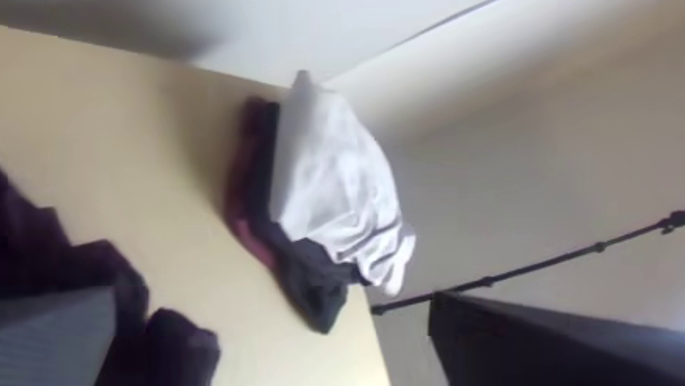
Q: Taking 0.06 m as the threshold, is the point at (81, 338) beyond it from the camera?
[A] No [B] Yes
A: B
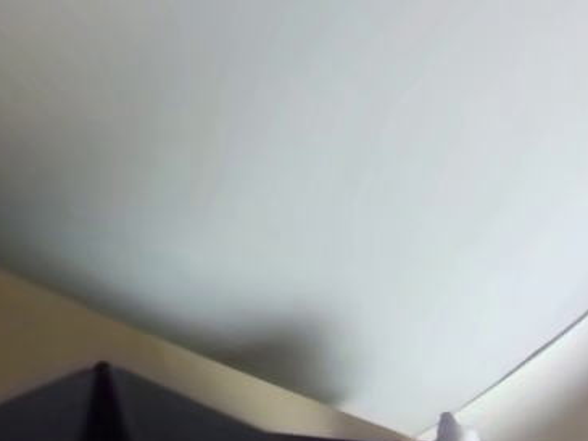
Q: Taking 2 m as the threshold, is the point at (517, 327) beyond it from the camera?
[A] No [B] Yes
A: A
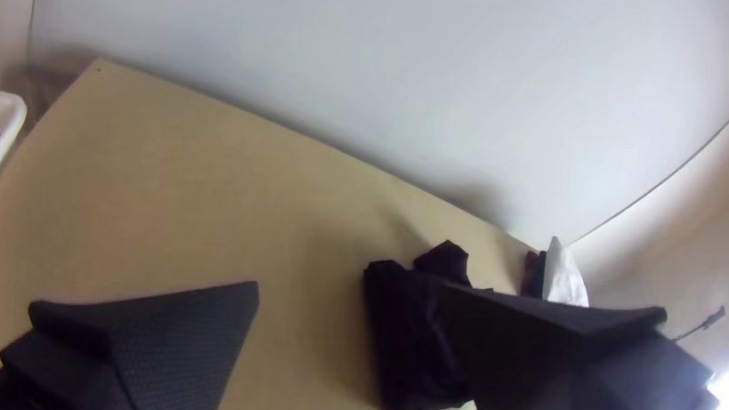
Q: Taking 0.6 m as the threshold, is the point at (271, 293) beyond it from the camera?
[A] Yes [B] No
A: B
